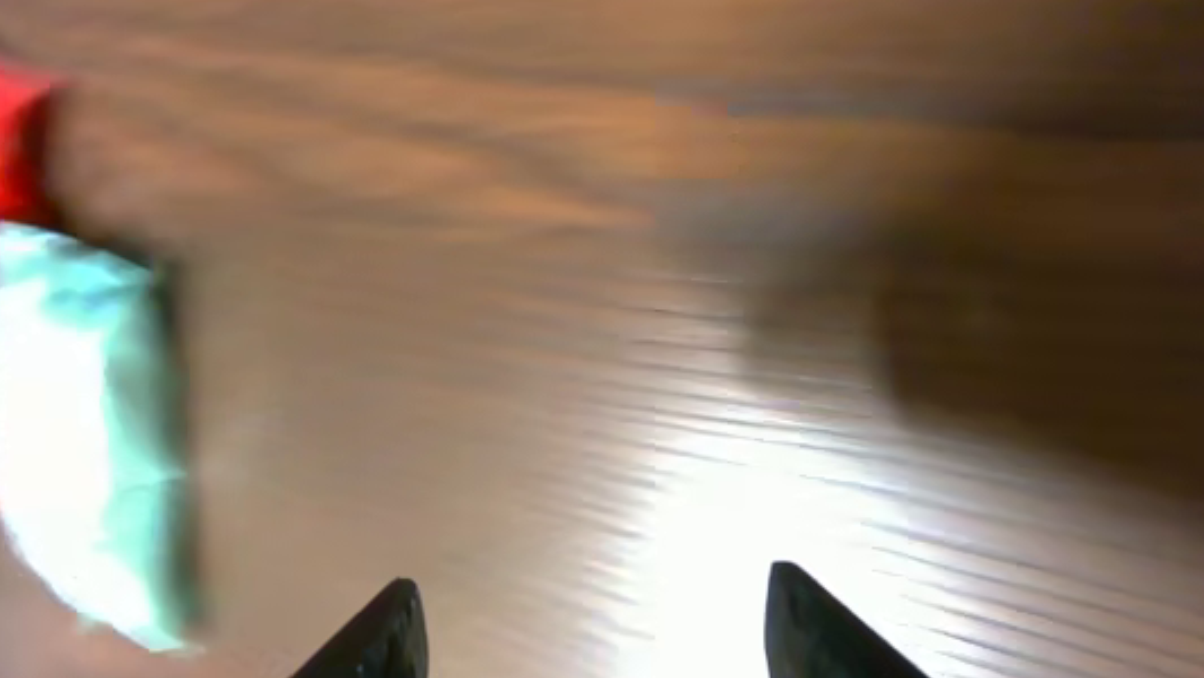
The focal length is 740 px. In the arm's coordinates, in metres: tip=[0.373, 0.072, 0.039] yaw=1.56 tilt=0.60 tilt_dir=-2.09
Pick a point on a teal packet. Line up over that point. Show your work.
Teal packet: pixel (89, 439)
Spot straight below the gripper: (716, 517)
Error right in the image ≈ -0.177 m
Error up in the image ≈ -0.004 m
Image right, in the arm's axes = (cos(yaw), sin(yaw)) = (cos(1.56), sin(1.56)) = (0.011, 1.000)
Image up, in the arm's axes = (-sin(yaw), cos(yaw)) = (-1.000, 0.011)
Move = error right × image right + error up × image up = -0.177 × (0.011, 1.000) + (-0.004) × (-1.000, 0.011) = (0.002, -0.177) m
Goal = tip + move = (0.373, 0.072) + (0.002, -0.177) = (0.375, -0.105) m
Length of the move = √(0.002² + (-0.177)²) = 0.177 m
Lined up before the move (within 0.02 m)? 0.177 ≥ 0.02, so no
